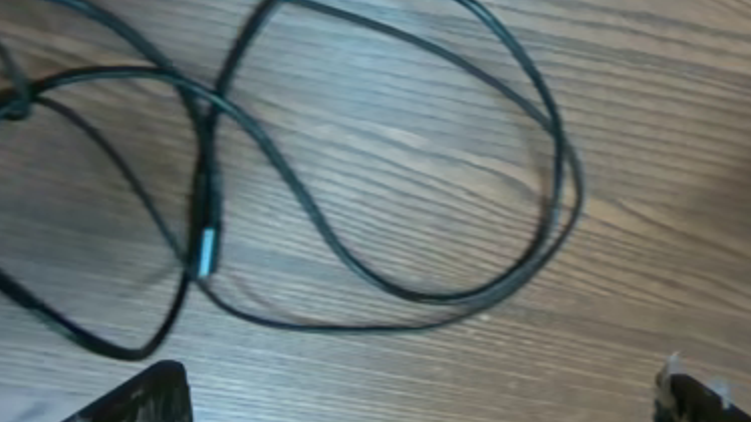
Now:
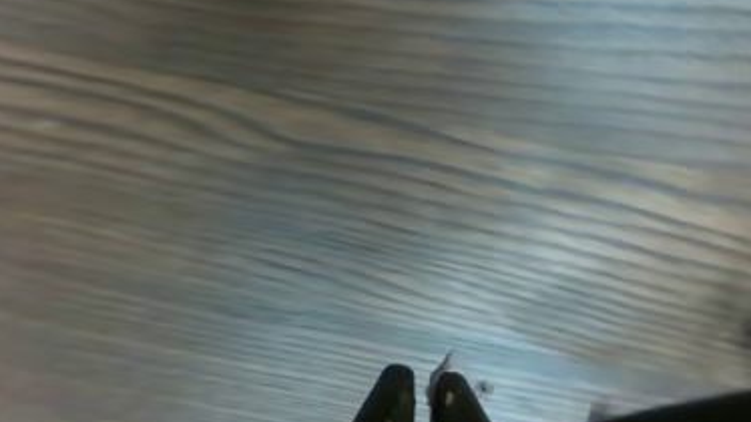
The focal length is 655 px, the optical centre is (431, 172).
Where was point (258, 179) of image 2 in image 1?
[121, 122]
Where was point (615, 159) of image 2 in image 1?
[370, 125]
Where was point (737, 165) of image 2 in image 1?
[441, 134]
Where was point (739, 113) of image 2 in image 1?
[441, 101]
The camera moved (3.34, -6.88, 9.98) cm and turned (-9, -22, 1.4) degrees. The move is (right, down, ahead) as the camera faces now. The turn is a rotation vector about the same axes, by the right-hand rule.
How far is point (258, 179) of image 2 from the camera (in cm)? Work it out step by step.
Match in image 1: (121, 122)
Lens distortion: small
With the camera's turn undone = (121, 122) rotated by (9, 22, -1.4) degrees = (388, 29)
Shift in y = 29 - 179 = -150 px
Pixels from centre = 29 - 172 = -143 px
Depth = (focal length · move down - pixels from centre · move ahead) / shift = (655 · (-6.88) - (-143) · 9.98) / (-150) = (-4506.4 - (-1427.14)) / (-150) = -3079.26 / (-150) = 20.5 cm
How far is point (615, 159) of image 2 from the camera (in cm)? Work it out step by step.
Match in image 1: (370, 125)
Lens distortion: small
With the camera's turn undone = (370, 125) rotated by (9, 22, -1.4) degrees = (627, 13)
Shift in y = 13 - 159 = -146 px
Pixels from centre = 13 - 172 = -159 px
Depth = (focal length · move down - pixels from centre · move ahead) / shift = (655 · (-6.88) - (-159) · 9.98) / (-146) = (-4506.4 - (-1586.82)) / (-146) = -2919.58 / (-146) = 20.0 cm
